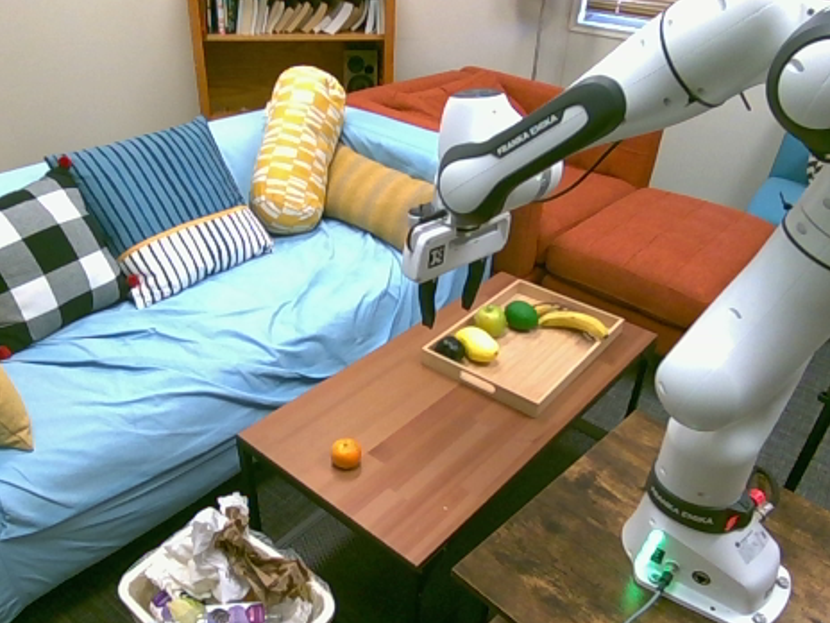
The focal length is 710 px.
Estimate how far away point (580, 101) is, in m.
0.744
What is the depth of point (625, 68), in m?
0.727
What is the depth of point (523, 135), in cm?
79.4
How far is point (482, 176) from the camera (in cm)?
84.0
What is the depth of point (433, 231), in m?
1.000
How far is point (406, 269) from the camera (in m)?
1.025
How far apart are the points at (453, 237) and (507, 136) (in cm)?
24.4
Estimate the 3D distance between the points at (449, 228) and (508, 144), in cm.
22.3
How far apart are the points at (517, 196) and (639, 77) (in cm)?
20.4
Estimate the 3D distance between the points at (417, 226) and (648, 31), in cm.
38.3
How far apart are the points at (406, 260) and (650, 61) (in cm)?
41.7
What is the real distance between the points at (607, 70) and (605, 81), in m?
0.014
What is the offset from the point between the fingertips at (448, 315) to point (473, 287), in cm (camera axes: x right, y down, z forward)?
3.9, -4.5, -0.9
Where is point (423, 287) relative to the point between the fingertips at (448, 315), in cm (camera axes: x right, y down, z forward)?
-4.5, -4.0, -6.9
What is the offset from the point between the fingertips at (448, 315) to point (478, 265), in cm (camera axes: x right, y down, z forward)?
4.5, -7.8, -2.6
